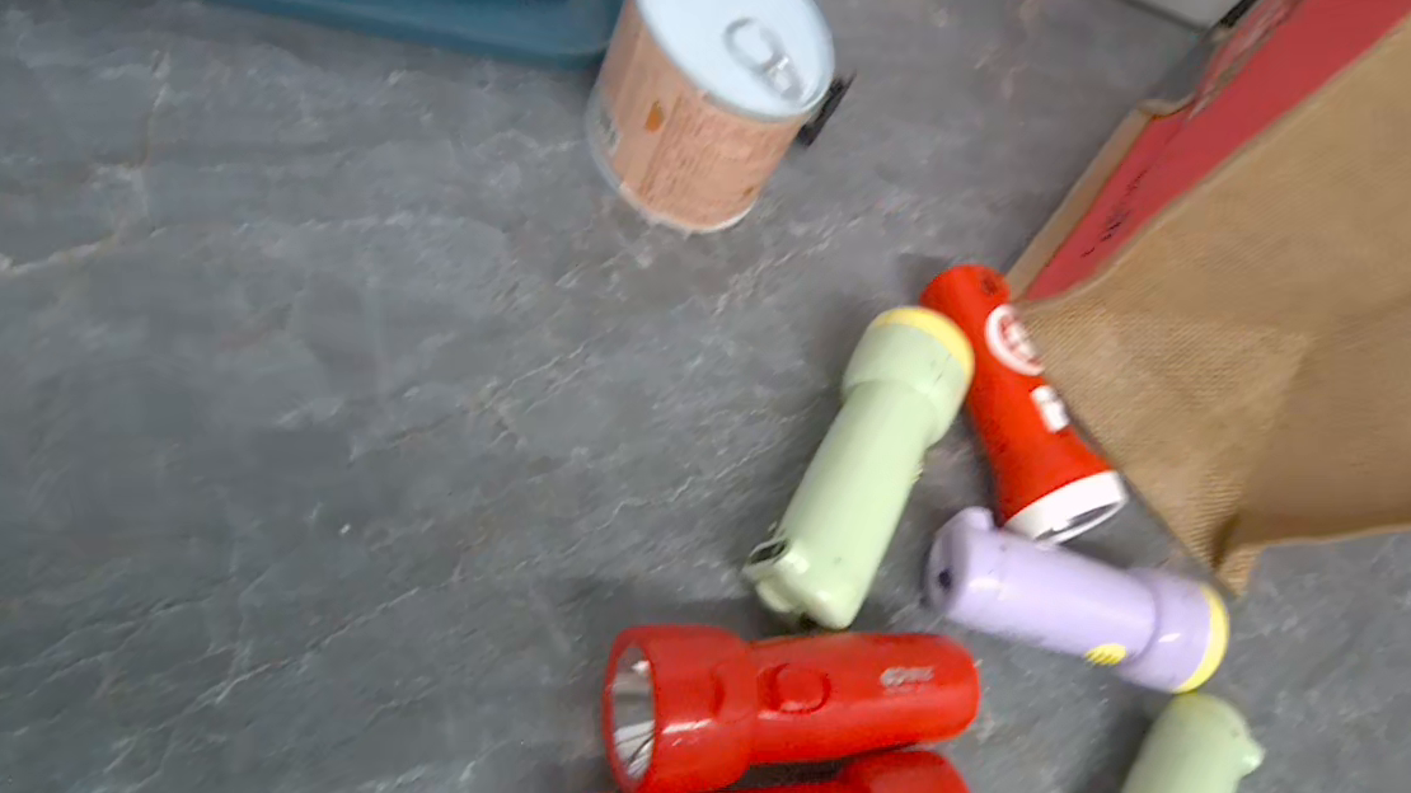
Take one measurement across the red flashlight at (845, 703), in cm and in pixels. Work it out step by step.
Physical span ≈ 12.0 cm
Edges: (605, 715), (979, 697)
Apparent span = sqrt((979 - 605)^2 + (715 - 697)^2) = 374 px
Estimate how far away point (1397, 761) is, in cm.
44.7
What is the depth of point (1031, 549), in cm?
31.7
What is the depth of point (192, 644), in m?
0.215
